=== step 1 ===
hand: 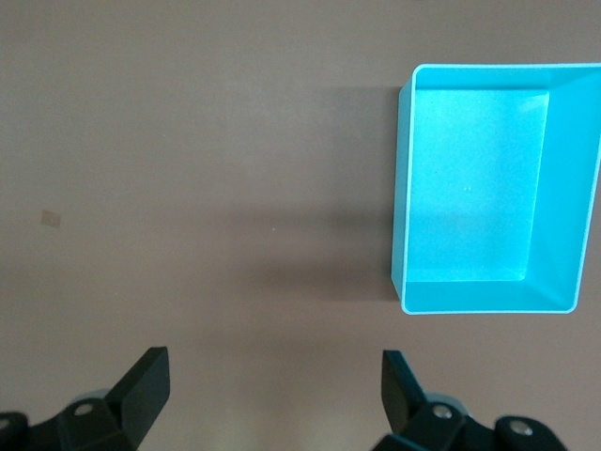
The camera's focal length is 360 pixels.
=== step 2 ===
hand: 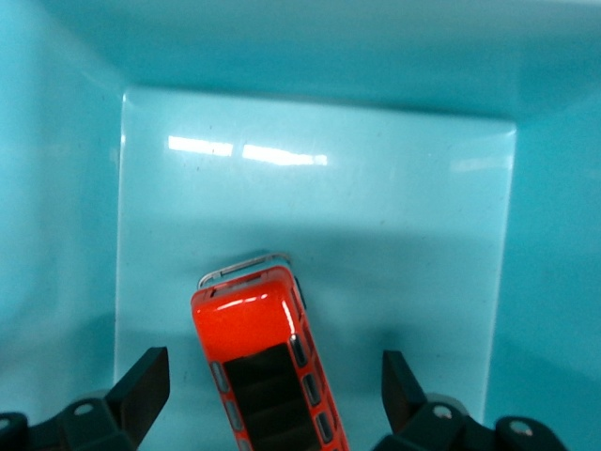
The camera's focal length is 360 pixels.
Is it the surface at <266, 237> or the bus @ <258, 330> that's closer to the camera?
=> Pretty sure it's the bus @ <258, 330>.
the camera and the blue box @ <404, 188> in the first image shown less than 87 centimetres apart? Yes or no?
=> yes
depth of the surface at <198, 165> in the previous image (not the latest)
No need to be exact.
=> The surface at <198, 165> in the previous image (not the latest) sits about 56 centimetres away.
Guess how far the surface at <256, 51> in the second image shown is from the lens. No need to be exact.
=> It's roughly 15 centimetres from the lens.
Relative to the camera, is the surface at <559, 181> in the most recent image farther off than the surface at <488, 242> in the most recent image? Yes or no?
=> no
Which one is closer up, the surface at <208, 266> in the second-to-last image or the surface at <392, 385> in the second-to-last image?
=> The surface at <392, 385> in the second-to-last image is nearer.
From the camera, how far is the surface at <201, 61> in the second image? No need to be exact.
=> It's roughly 16 centimetres from the lens.
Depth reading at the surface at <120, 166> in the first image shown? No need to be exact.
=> I'd estimate 56 centimetres.
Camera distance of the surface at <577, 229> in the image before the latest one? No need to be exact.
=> Its depth is about 48 centimetres.
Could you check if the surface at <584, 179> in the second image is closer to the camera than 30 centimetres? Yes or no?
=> yes
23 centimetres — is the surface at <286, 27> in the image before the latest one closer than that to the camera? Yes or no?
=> no
